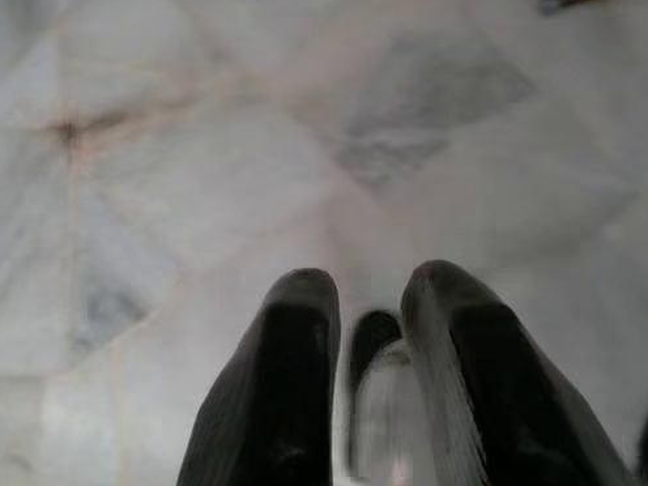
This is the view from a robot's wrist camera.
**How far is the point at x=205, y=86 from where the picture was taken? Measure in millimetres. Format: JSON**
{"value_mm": 684}

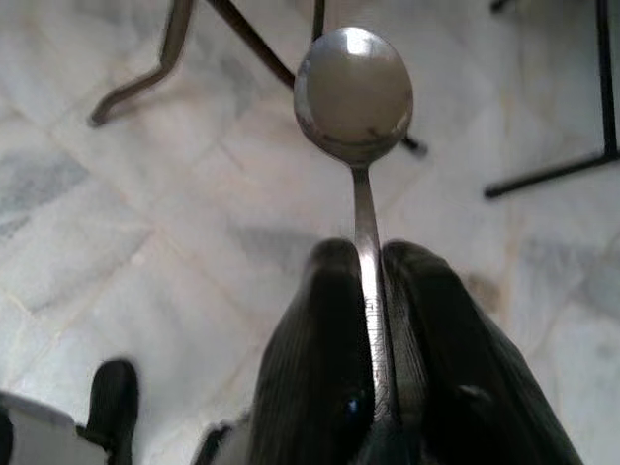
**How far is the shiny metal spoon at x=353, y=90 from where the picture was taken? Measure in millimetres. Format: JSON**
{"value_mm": 121}

